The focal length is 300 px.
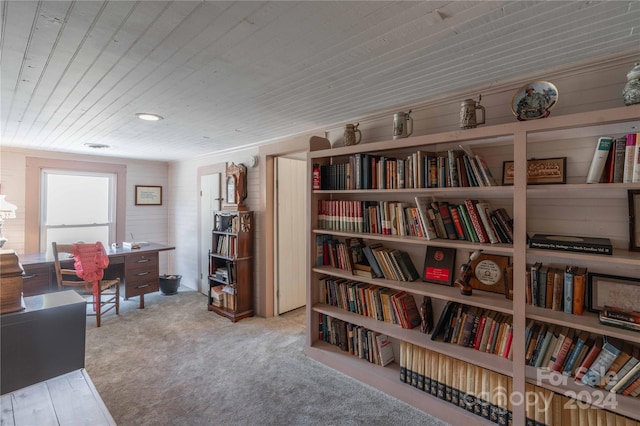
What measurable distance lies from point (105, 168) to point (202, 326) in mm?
3257

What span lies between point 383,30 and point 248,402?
248cm

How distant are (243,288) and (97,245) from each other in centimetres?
174

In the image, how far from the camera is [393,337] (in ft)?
7.97

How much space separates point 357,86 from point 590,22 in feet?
3.86

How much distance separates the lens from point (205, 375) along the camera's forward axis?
2.53 m

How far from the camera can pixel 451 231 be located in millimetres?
2119

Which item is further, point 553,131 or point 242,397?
point 242,397

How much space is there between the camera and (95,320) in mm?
3658

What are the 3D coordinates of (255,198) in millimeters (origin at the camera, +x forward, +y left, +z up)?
(3902, 828, 186)

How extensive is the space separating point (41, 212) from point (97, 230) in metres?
0.73

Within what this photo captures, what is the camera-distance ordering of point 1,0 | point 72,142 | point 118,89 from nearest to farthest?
point 1,0 → point 118,89 → point 72,142

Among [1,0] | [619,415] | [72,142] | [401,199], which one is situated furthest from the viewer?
[72,142]

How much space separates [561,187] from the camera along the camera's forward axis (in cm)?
161

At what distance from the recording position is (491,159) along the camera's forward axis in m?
2.07

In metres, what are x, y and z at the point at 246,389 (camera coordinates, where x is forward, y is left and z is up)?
(2.36, 0.57, -1.37)

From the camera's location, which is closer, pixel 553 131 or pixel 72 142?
pixel 553 131

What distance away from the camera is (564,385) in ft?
5.30

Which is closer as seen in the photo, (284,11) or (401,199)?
(284,11)

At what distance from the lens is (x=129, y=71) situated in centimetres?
177

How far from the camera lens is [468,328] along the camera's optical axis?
6.69 feet

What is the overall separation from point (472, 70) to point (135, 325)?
414cm

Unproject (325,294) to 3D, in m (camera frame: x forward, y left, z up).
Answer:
(2.90, -0.05, -0.78)
